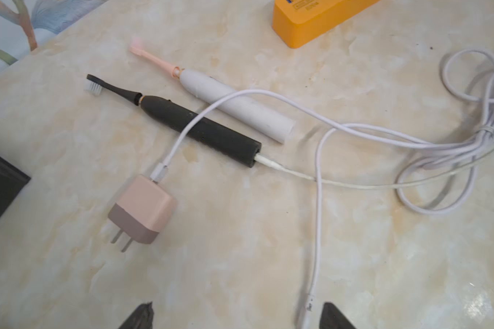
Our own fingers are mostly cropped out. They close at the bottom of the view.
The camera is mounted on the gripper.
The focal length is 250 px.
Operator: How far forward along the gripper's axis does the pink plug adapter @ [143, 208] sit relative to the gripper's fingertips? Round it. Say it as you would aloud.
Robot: Eleven centimetres
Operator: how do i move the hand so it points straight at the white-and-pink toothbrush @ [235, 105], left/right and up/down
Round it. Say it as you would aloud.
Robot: Zero centimetres to the left, then four centimetres up
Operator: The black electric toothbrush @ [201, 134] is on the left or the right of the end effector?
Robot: Left
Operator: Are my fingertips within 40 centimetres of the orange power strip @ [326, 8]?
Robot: Yep
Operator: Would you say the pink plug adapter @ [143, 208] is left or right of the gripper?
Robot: Left
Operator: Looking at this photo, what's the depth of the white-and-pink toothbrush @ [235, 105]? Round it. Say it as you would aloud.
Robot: Twenty-five centimetres
